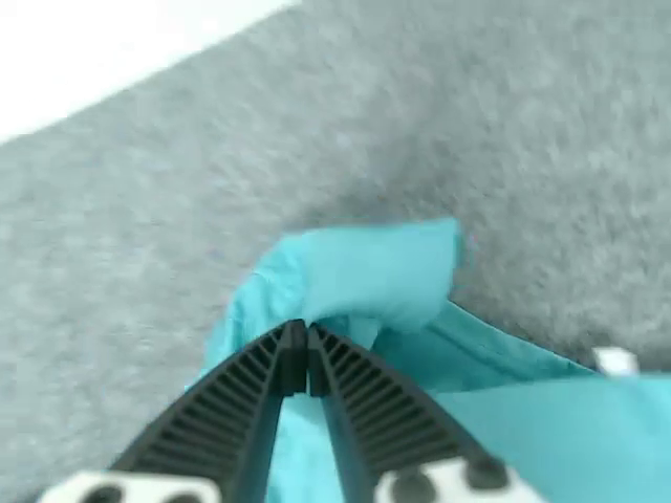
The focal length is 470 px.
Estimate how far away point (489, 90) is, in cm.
26.1
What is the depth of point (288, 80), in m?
0.282
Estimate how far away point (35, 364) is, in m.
0.270
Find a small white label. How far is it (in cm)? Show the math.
Position in the image: (614, 362)
Opposite edges: (596, 361), (636, 361)
Apparent size = 636 − 596 = 40 px
Actual size ≈ 1.8 cm
Distance from the camera = focal length × actual size ÷ apparent size = 470 × 1.8 ÷ 40 = 21.1 cm
